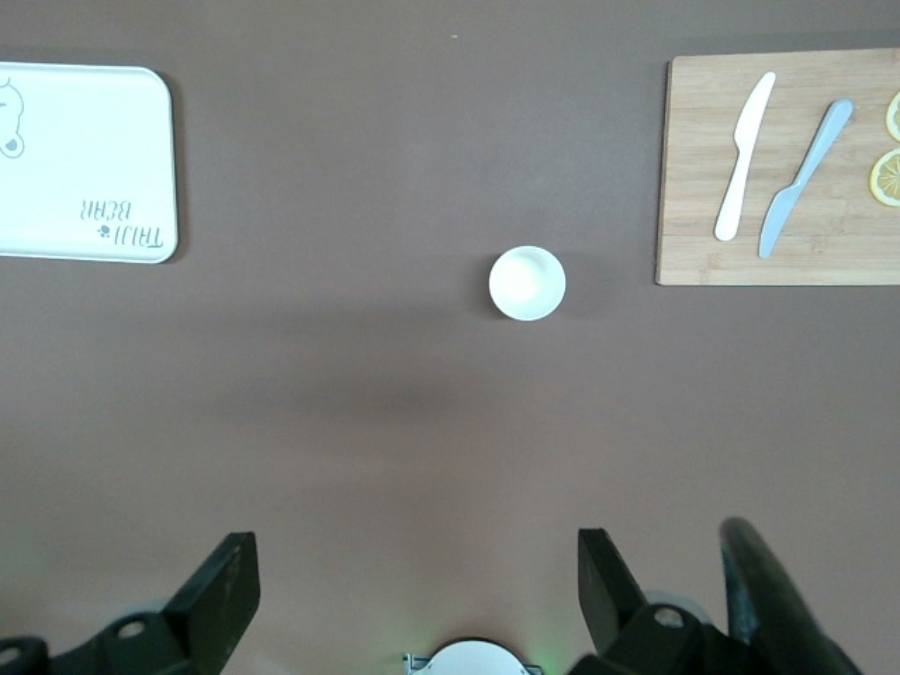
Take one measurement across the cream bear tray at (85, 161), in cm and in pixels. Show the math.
True size: about 22.4 cm
Edges: (90, 65), (90, 260)
Size in pixels = 260 - 65 = 195 px
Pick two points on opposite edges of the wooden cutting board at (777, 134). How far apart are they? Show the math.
True size: about 23.9 cm
Edges: (777, 54), (777, 284)
Size in pixels = 284 - 54 = 230 px
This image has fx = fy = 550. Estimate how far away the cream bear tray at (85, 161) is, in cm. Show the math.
Depth = focal length * true size / size in pixels = 550 * 22.4 / 195 = 63.2 cm
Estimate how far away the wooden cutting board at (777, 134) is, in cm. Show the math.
Depth = focal length * true size / size in pixels = 550 * 23.9 / 230 = 57.2 cm
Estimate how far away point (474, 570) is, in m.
0.713
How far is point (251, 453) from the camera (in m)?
0.704
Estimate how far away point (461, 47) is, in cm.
58.9
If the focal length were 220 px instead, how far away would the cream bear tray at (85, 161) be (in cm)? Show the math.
Depth = focal length * true size / size in pixels = 220 * 22.4 / 195 = 25.3 cm
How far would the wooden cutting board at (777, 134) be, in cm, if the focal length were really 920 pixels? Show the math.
Depth = focal length * true size / size in pixels = 920 * 23.9 / 230 = 95.6 cm
